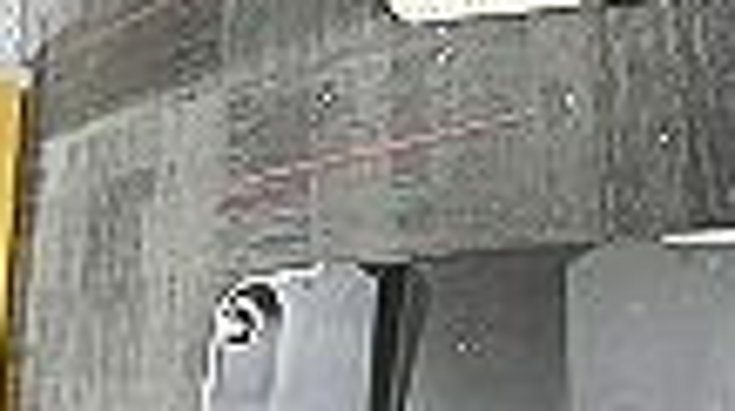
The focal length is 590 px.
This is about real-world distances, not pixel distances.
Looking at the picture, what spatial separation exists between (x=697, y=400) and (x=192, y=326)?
92.1 centimetres

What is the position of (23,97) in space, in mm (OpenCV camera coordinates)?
(-921, -287, 1647)

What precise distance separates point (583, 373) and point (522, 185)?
0.365 meters

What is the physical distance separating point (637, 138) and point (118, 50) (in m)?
1.192

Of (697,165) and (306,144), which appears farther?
(306,144)

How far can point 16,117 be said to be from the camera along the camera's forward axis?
5.311 ft

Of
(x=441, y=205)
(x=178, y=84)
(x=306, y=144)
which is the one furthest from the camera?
(x=178, y=84)

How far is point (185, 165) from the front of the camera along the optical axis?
1217mm

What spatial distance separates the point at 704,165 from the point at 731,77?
0.106 metres

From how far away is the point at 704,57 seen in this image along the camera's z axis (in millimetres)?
696

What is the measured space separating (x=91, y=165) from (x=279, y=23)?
0.611 m

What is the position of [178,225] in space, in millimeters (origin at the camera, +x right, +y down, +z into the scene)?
(-375, 42, 1195)

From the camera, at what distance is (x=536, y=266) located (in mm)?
533

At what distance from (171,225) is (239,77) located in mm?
326

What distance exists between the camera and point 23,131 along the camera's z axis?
5.339 ft

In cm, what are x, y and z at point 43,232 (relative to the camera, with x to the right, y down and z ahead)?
(-79.5, 6.9, 148.5)

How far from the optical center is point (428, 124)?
0.906 m

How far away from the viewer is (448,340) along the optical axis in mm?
563

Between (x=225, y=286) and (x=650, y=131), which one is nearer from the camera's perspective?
(x=650, y=131)

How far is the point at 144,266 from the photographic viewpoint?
1.235m

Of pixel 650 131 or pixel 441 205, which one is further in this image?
pixel 441 205

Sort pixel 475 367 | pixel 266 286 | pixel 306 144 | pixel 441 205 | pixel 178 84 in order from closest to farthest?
pixel 475 367
pixel 266 286
pixel 441 205
pixel 306 144
pixel 178 84

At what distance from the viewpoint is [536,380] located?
1.652ft
